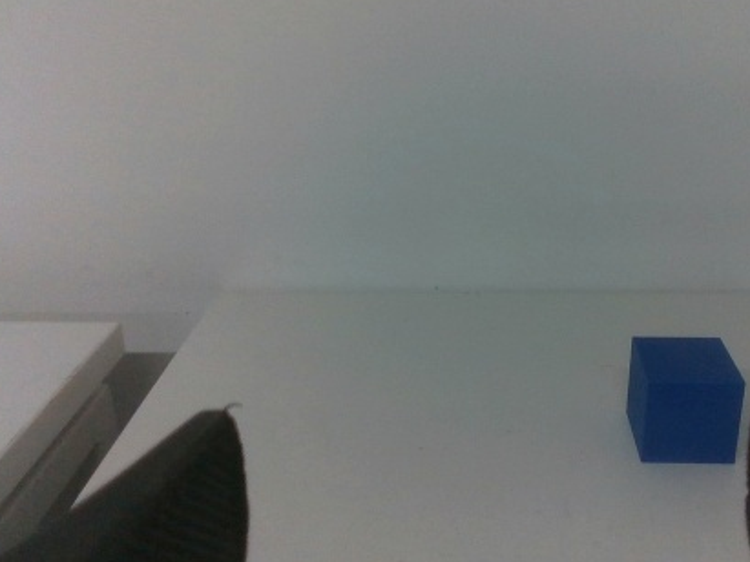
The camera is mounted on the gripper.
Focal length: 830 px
With the gripper as reference, the blue cube sits to the right.
Along the gripper's pointing direction, the blue cube lies ahead of the fingertips by 28 cm.
